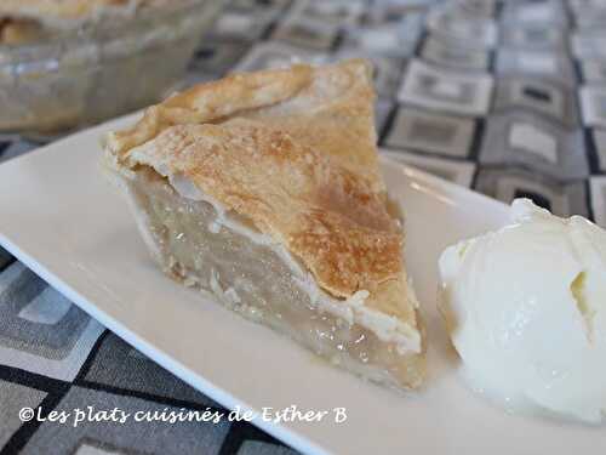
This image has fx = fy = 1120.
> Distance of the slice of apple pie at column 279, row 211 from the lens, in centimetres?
approx. 30.9 cm
